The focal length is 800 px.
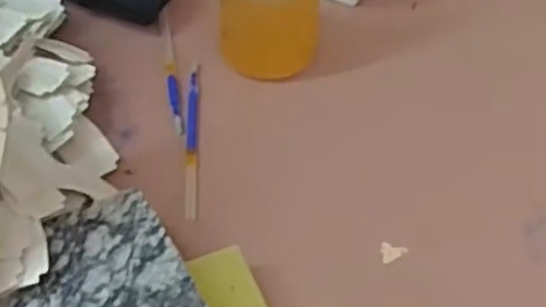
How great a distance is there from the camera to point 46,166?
16.71 inches

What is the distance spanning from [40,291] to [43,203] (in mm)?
50

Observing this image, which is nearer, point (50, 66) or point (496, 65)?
point (50, 66)

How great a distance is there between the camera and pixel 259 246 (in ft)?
1.448

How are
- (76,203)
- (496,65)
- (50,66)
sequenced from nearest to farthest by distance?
(76,203) → (50,66) → (496,65)

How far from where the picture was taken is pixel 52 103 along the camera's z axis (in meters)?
0.470

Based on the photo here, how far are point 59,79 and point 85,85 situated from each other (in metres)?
0.018

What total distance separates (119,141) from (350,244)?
0.155 meters

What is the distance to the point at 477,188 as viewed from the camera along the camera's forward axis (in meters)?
0.477

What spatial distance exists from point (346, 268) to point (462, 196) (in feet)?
0.289

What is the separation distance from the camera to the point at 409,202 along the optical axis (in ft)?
1.540

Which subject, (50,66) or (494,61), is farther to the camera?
(494,61)

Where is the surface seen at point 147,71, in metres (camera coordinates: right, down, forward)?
(-0.083, -0.054, 0.527)

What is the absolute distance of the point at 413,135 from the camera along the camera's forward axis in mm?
500

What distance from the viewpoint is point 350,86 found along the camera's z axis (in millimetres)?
521

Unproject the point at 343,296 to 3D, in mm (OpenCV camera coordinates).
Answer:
(38, 77, 425)

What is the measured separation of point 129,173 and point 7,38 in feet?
0.361

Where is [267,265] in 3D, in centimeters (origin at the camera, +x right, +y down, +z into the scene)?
(-0.3, 6.1, 43.2)

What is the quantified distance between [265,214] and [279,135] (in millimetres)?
60

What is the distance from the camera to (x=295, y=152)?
48.7 centimetres

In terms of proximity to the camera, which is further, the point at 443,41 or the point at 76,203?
the point at 443,41

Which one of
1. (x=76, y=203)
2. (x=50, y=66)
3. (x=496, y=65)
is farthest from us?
(x=496, y=65)

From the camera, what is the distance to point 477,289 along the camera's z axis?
0.437 meters
